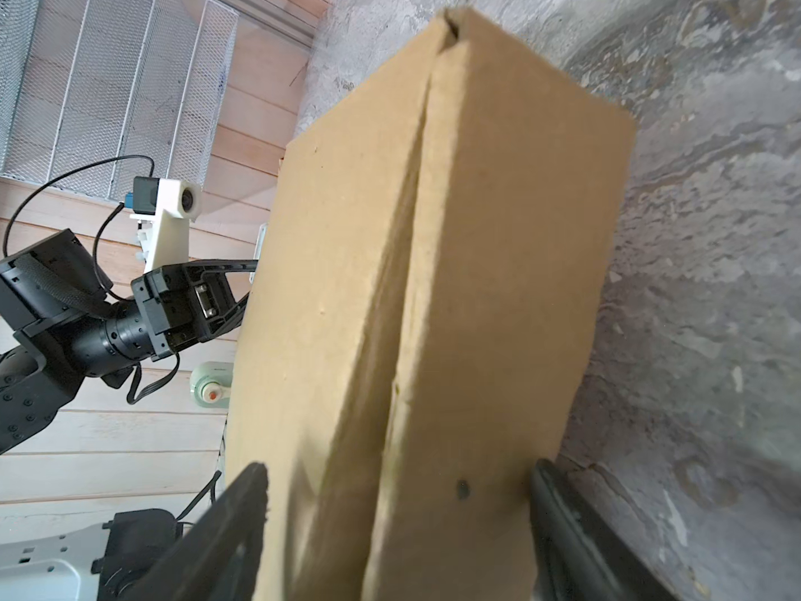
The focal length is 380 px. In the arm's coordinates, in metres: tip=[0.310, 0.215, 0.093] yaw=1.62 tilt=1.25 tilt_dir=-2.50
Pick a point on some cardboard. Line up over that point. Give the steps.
Cardboard: at (417, 333)
Going straight down, the gripper lands at: (391, 481)
Offset right in the image ≈ 0.031 m
Offset up in the image ≈ 0.025 m
Image right, in the arm's axes = (cos(yaw), sin(yaw)) = (cos(1.62), sin(1.62)) = (-0.049, 0.999)
Image up, in the arm's axes = (-sin(yaw), cos(yaw)) = (-0.999, -0.049)
Move = offset right · image right + offset up · image up = 0.031 · (-0.049, 0.999) + 0.025 · (-0.999, -0.049) = (-0.026, 0.030) m
Target = tip + move = (0.310, 0.215) + (-0.026, 0.030) = (0.284, 0.245) m
Distance to move = √((-0.026)² + 0.030²) = 0.040 m
Lined up to begin with (within 0.02 m)? 0.040 ≥ 0.02, so no
